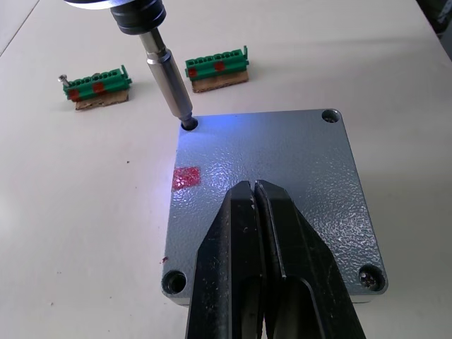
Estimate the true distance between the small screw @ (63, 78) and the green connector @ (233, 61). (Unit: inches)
5.0 in.

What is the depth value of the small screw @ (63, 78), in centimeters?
20.3 cm.

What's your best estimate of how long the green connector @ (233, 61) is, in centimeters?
4.8 cm.

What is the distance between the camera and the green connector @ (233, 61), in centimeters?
20.9 cm.

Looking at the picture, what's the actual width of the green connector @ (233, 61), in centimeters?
1.5 cm.

